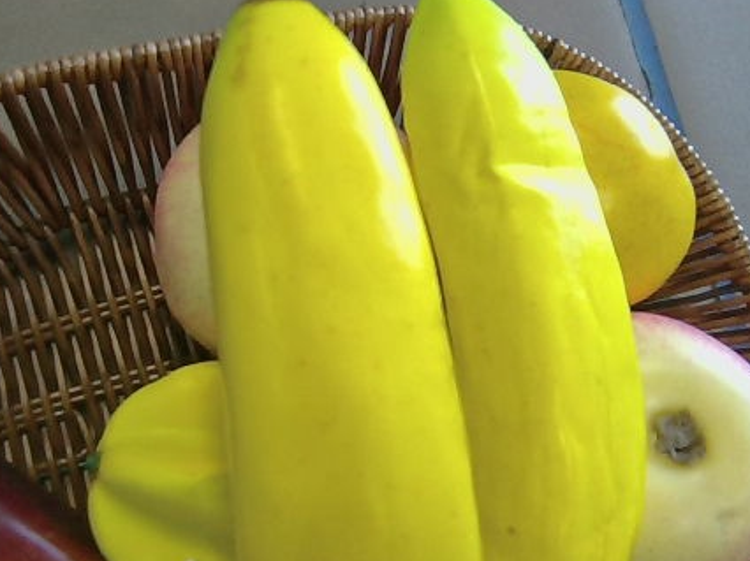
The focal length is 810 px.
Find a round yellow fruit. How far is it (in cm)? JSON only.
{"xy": [645, 190], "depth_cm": 21.7}
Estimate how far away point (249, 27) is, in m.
0.15
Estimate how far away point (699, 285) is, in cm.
27.7
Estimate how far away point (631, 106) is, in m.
0.22
